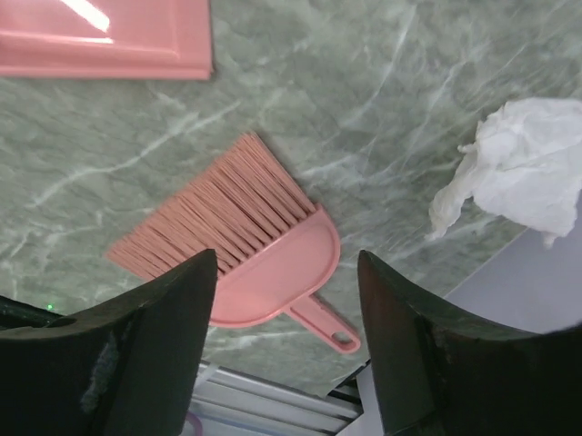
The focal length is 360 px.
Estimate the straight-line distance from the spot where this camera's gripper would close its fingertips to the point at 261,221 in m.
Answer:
0.07

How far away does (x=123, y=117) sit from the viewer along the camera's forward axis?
0.18 meters

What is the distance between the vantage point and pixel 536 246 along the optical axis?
0.880 feet

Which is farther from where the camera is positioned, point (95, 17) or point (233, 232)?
point (233, 232)

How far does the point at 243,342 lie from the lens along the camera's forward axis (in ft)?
0.93

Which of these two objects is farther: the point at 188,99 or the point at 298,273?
the point at 298,273

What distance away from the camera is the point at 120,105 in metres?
0.17

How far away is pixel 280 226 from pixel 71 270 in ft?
0.45

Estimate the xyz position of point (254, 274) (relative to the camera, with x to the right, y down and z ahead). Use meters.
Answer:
(-0.029, 0.039, 0.237)

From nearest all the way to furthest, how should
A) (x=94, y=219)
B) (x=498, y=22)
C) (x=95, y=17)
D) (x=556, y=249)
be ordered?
(x=95, y=17), (x=498, y=22), (x=94, y=219), (x=556, y=249)

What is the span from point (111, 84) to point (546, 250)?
0.30 metres

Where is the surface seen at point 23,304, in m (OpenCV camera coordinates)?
(-0.183, 0.059, 0.236)

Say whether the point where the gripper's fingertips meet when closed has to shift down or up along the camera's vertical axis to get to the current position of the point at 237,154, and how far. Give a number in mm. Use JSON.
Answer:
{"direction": "up", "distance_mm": 51}

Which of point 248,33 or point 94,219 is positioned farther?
point 94,219

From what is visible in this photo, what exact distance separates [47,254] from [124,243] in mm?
50

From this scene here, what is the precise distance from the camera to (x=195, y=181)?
19.5 centimetres

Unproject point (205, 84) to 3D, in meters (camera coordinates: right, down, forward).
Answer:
(-0.045, -0.064, 0.174)

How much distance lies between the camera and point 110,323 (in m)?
0.08

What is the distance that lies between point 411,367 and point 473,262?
208 mm

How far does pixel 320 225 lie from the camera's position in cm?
21.9

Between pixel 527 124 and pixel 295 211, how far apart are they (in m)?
0.14

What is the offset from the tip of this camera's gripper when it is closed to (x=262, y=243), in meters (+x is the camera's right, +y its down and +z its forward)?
(-0.017, -0.001, 0.076)

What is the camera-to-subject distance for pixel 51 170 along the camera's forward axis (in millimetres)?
188

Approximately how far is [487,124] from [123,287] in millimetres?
243

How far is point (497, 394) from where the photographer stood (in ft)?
0.17

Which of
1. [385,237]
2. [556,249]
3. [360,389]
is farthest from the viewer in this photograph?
[360,389]

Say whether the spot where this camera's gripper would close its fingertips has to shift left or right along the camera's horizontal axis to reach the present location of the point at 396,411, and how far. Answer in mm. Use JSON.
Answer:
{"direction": "right", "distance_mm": 32}
